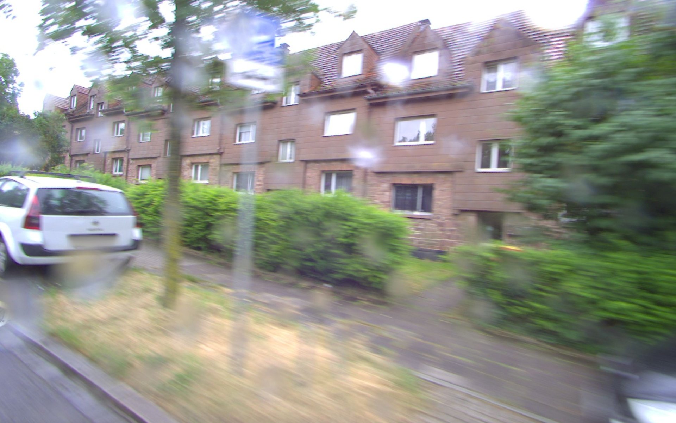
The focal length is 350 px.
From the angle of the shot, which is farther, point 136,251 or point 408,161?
point 408,161

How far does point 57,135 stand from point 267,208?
907 inches

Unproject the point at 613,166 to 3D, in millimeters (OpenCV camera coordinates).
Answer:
(3407, -651, 4324)

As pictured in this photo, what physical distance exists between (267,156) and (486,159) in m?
10.4

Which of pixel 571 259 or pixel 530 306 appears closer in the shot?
pixel 571 259

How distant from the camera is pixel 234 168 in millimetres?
19317

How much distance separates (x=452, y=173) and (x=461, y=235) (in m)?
2.27

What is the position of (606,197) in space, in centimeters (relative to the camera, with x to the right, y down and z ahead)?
(349, -30, 454)

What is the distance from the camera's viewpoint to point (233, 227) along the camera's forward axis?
768 cm

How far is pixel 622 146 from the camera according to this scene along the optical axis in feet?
13.9

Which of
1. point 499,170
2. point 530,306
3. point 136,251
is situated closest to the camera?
point 530,306

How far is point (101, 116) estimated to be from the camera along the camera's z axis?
27.8 m

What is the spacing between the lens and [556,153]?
5320mm

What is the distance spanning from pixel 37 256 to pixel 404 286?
617 centimetres

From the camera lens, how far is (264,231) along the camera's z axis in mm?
7240

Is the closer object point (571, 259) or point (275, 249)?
point (571, 259)

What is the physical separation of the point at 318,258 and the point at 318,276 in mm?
437

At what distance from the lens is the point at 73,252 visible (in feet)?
16.6

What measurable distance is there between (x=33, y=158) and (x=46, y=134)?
2.40 meters

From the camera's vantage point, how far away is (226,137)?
19600 mm

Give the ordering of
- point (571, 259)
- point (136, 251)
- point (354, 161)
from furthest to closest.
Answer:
point (354, 161) → point (136, 251) → point (571, 259)

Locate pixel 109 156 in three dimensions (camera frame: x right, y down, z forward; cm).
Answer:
(-1760, -476, 2660)

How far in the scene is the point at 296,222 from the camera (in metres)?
6.76
